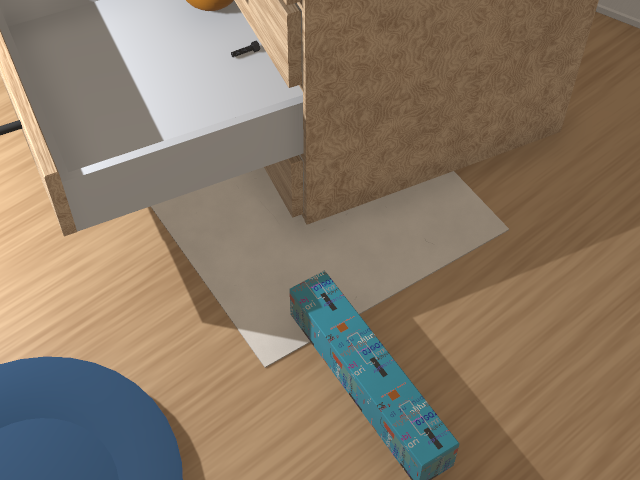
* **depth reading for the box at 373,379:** 85.6 centimeters
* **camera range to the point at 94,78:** 98.9 centimeters
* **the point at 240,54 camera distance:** 100.4 centimeters
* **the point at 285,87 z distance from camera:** 98.3 centimeters
